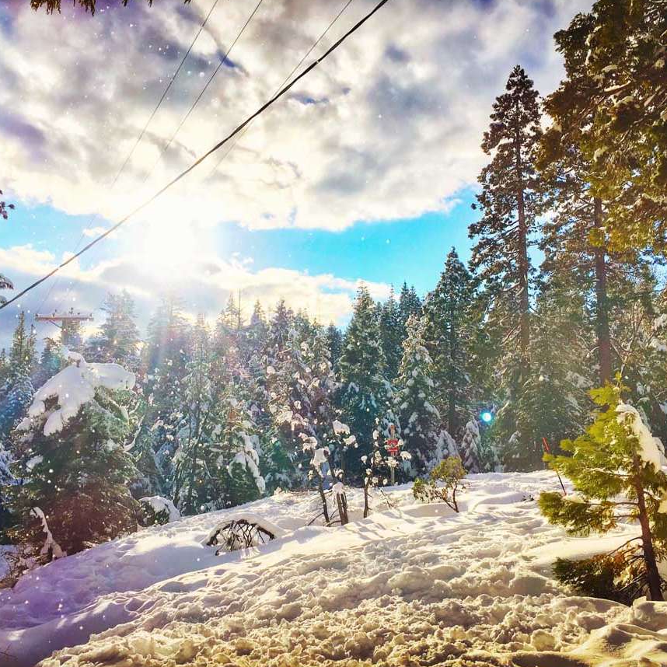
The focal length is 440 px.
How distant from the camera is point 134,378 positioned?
14.0m

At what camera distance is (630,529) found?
599 centimetres

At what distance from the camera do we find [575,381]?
2567cm

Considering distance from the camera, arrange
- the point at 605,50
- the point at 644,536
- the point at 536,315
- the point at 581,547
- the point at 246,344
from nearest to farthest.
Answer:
the point at 644,536 < the point at 581,547 < the point at 605,50 < the point at 536,315 < the point at 246,344

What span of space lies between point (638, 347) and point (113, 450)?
29837 millimetres

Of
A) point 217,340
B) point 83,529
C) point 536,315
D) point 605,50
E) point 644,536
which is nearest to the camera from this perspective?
point 644,536

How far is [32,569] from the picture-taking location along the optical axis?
1099cm

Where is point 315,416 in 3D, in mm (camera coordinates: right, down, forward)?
(-1177, 5350, 28354)

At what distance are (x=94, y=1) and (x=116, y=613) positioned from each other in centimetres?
738

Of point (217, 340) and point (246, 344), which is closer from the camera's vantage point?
point (217, 340)

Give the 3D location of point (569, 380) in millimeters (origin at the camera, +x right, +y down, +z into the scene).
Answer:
(12974, 2605, 24354)

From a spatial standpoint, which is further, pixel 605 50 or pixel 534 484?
pixel 534 484

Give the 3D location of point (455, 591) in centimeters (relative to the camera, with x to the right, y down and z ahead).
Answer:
(139, 297, 503)

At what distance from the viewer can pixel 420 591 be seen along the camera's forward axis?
524 cm

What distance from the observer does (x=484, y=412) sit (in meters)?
38.4

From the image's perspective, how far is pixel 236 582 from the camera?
6.91 meters

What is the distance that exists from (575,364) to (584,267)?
7434 mm

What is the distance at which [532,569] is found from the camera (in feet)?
17.0

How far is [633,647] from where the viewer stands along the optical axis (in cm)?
331

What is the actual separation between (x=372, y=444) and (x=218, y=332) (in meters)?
23.9

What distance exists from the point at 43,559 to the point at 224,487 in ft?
59.4

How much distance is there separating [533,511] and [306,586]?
5.02 metres

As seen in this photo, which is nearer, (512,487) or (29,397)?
(512,487)
